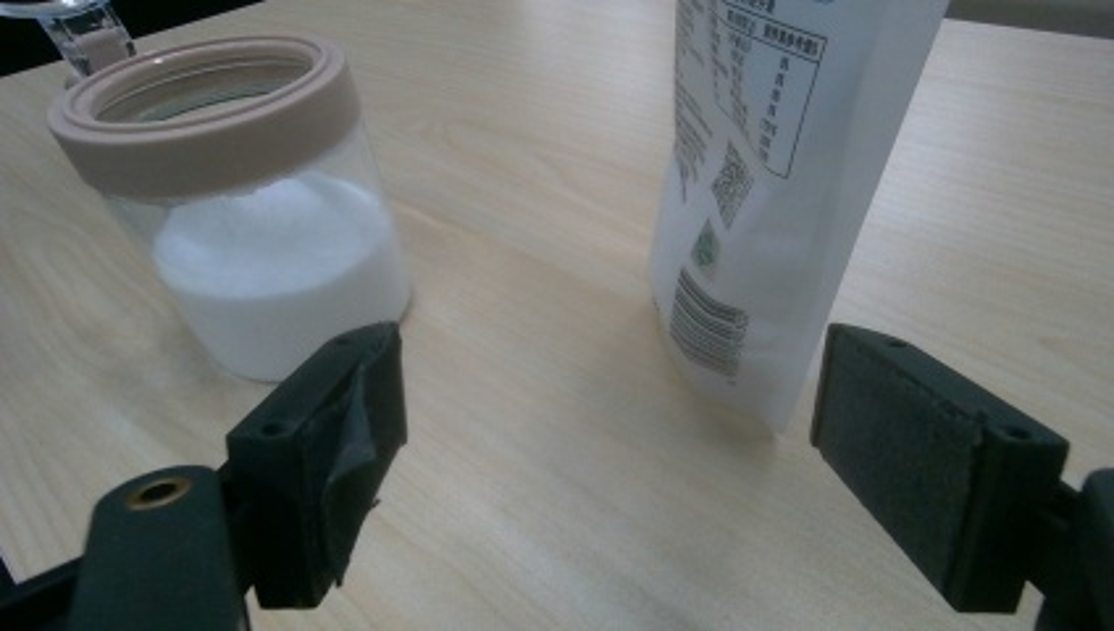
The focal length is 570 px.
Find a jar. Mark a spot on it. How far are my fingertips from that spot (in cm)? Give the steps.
Where the fingertips would meet: pixel (601, 348), depth ≈ 11.2 cm
Jar: pixel (243, 209), depth ≈ 15.3 cm
Forward = object depth − fingertip depth = 15.3 − 11.2 = 4.1 cm
Right of the fingertips ≈ -9.3 cm
Down from the fingertips ≈ -3.5 cm
Straight-line distance = √(forward² + right² + down²) = √(4.1² + (-9.3)² + (-3.5)²) = 10.7 cm
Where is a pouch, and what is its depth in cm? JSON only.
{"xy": [776, 169], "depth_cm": 11.8}
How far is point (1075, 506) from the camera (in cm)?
6.1
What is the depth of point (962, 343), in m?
0.20
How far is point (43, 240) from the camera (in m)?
0.28
